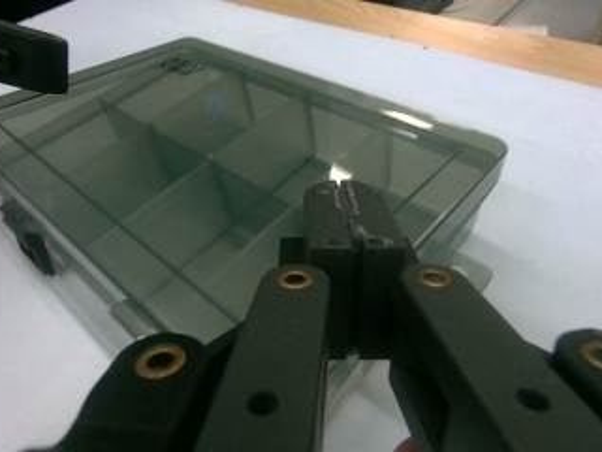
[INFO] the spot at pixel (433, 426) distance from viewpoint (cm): 6.7
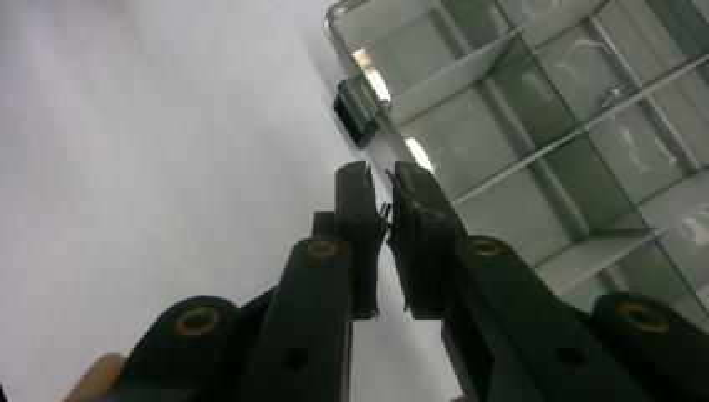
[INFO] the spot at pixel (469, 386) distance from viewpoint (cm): 6.9
